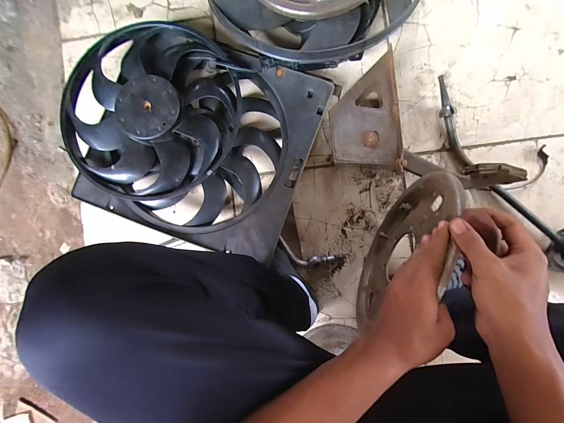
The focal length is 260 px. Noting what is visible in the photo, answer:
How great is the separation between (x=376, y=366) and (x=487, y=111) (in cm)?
59.5

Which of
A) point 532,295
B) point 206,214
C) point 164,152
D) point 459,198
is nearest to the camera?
point 532,295

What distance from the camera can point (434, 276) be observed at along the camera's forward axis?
0.298 m

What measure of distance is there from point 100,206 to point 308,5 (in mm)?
558

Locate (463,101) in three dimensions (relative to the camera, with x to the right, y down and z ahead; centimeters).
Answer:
(39.9, -24.1, 58.0)

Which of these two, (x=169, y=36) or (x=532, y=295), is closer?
(x=532, y=295)

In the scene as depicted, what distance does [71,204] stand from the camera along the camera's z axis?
636 millimetres

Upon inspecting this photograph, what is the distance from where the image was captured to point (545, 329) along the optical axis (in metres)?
0.248

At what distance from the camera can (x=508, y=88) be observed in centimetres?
57.1

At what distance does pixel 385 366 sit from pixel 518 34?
721mm

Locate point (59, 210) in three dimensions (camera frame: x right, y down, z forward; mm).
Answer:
(-533, -2, 633)

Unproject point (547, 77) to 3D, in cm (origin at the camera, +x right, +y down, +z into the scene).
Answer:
(56.0, -28.2, 55.7)

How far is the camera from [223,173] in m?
0.589

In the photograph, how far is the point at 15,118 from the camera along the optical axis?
589 millimetres

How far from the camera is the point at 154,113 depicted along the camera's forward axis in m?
0.509

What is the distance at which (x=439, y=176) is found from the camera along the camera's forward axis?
402 millimetres

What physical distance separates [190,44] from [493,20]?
64.6 cm

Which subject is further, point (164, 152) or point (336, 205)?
point (336, 205)

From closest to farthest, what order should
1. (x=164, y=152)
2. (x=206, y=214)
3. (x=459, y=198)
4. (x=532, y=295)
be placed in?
(x=532, y=295) → (x=459, y=198) → (x=164, y=152) → (x=206, y=214)

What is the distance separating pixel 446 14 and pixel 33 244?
109.2 cm

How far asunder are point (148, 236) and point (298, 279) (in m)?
0.556

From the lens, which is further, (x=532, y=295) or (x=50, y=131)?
(x=50, y=131)

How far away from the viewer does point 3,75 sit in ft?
1.866
